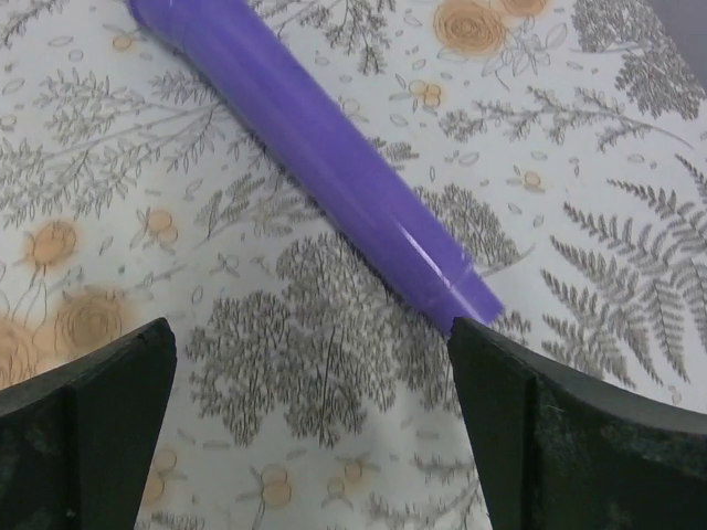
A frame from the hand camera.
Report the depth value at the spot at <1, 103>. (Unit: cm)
approximately 20.5 cm
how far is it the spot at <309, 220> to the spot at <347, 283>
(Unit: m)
approximately 0.033 m
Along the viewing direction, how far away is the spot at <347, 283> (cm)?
approximately 20.7 cm
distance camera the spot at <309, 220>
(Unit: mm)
approximately 213 mm
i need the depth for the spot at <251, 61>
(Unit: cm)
approximately 19.5 cm
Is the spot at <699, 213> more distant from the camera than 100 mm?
yes
